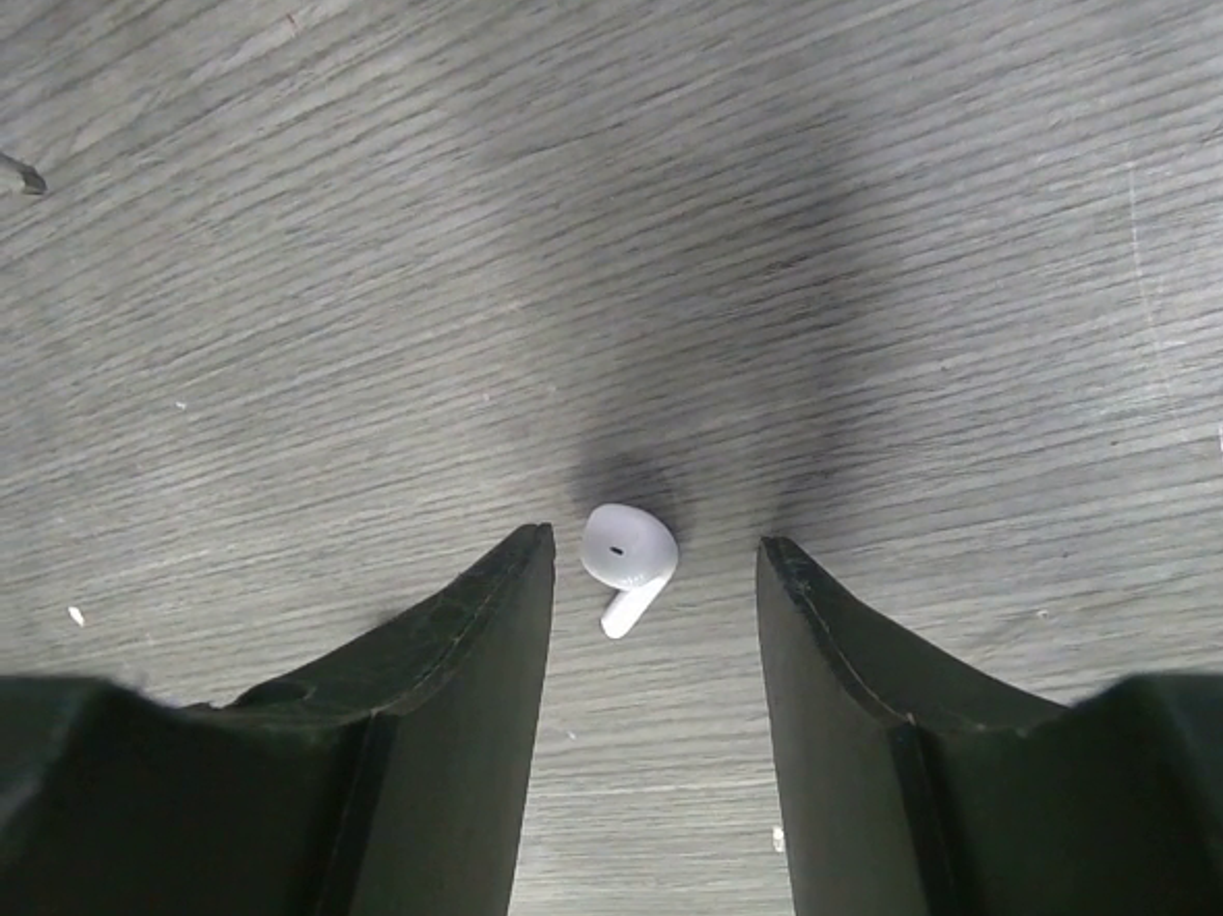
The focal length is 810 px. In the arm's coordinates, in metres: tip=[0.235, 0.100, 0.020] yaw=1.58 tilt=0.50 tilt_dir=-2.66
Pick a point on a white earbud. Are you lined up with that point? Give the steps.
White earbud: at (629, 550)
Where the gripper would land: (653, 553)
Error right in the picture ≈ -0.004 m
Error up in the picture ≈ 0.000 m
Picture right, in the arm's axes = (cos(yaw), sin(yaw)) = (cos(1.58), sin(1.58)) = (-0.009, 1.000)
Picture up, in the arm's axes = (-sin(yaw), cos(yaw)) = (-1.000, -0.009)
Move = error right * picture right + error up * picture up = -0.004 * (-0.009, 1.000) + 0.000 * (-1.000, -0.009) = (0.000, -0.004) m
Goal = tip + move = (0.235, 0.100) + (0.000, -0.004) = (0.235, 0.096) m
Length of the move = sqrt(0.000^2 + (-0.004)^2) = 0.004 m
Lined up (within 0.02 m)? 0.004 < 0.02, so yes
